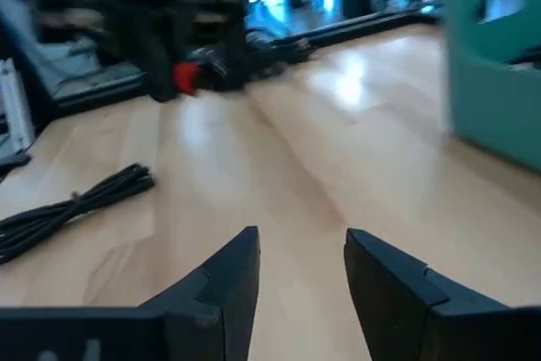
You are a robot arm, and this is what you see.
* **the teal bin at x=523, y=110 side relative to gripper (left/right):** right
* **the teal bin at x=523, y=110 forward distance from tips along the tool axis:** 14.1 centimeters
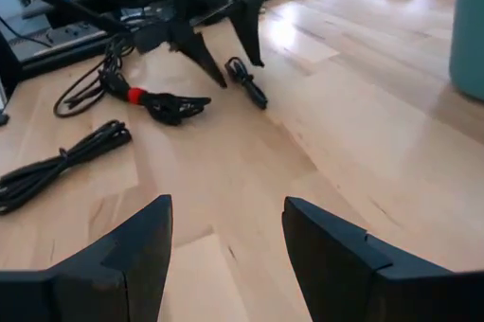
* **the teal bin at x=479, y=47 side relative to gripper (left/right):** right
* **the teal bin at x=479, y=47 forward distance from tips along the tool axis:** 15.6 centimeters
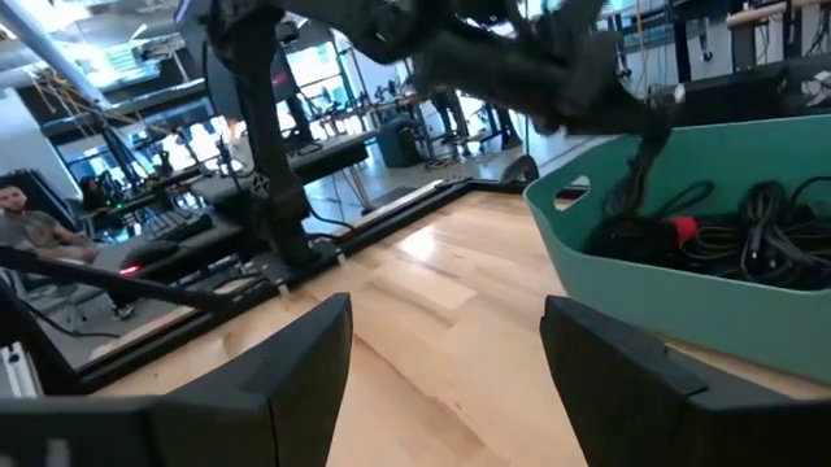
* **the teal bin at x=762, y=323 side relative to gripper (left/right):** right
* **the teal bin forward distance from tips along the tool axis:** 13.1 centimeters
